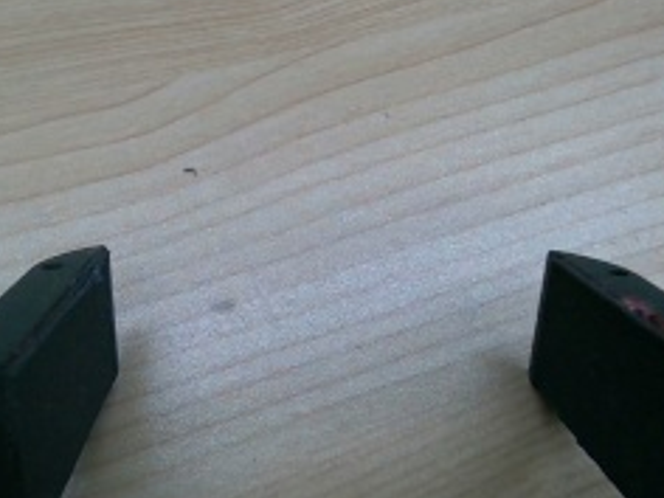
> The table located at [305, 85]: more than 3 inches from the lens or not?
yes
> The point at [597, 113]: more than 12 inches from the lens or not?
no
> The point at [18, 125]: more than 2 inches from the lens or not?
yes
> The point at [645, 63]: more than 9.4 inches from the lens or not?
no
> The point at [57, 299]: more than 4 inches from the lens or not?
no
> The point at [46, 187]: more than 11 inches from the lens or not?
no
